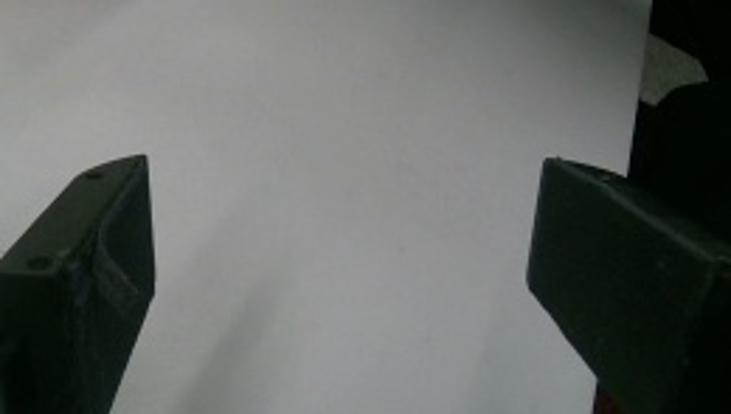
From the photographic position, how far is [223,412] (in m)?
0.15

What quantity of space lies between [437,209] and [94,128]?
0.384 ft

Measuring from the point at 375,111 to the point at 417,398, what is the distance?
0.11 m

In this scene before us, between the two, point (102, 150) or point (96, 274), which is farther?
point (102, 150)

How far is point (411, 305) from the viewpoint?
0.623 ft

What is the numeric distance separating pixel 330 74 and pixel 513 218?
8.6cm

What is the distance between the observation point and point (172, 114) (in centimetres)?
19.8

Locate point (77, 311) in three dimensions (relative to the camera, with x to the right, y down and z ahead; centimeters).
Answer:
(-3.4, 1.2, 6.8)

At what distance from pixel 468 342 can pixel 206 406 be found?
8.1cm

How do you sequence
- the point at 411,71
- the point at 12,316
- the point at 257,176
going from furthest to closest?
the point at 411,71
the point at 257,176
the point at 12,316

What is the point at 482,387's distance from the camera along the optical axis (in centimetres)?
18.3

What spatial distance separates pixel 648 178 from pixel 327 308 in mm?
166

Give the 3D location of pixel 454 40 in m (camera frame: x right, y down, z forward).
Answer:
(0.038, -0.073, 0.273)

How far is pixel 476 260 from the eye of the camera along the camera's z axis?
0.684ft

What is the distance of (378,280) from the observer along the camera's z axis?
0.19 metres

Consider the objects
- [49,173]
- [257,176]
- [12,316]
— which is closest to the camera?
[12,316]

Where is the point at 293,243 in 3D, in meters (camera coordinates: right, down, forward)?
(-0.022, 0.011, 0.187)

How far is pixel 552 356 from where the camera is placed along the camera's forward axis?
0.20m

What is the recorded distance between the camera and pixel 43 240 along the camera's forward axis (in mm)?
72

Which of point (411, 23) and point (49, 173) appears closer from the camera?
point (49, 173)

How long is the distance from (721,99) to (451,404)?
20.6 cm

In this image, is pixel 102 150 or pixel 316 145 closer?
pixel 102 150

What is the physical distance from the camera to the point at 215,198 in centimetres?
18.6
